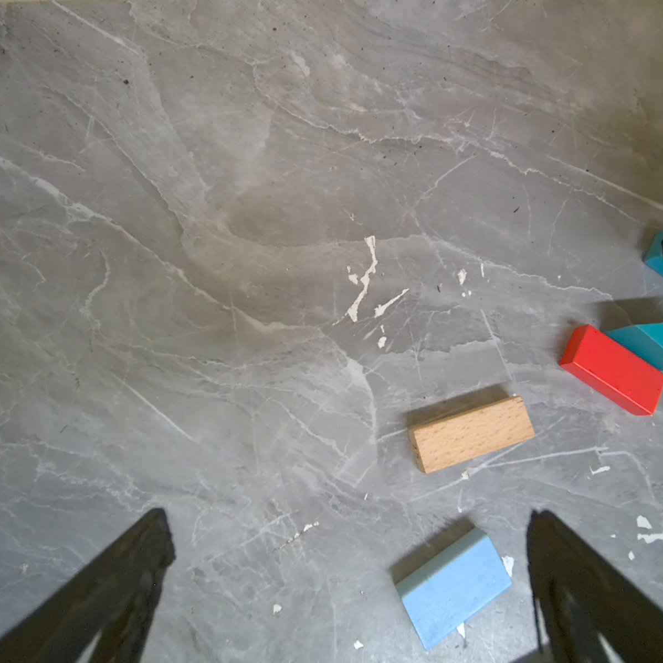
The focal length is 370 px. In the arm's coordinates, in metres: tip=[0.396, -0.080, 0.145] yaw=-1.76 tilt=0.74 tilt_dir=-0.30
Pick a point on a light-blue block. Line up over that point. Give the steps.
Light-blue block: at (454, 585)
Spot straight below the gripper: (320, 475)
Error right in the picture ≈ 0.074 m
Error up in the picture ≈ -0.053 m
Picture right, in the arm's axes = (cos(yaw), sin(yaw)) = (cos(-1.76), sin(-1.76)) = (-0.188, -0.982)
Picture up, in the arm's axes = (-sin(yaw), cos(yaw)) = (0.982, -0.188)
Move = error right * picture right + error up * picture up = 0.074 * (-0.188, -0.982) + (-0.053) * (0.982, -0.188) = (-0.066, -0.063) m
Goal = tip + move = (0.396, -0.080) + (-0.066, -0.063) = (0.330, -0.143) m
Length of the move = sqrt((-0.066)^2 + (-0.063)^2) = 0.091 m
Lined up before moving (within 0.02 m)? 0.091 >= 0.02, so no
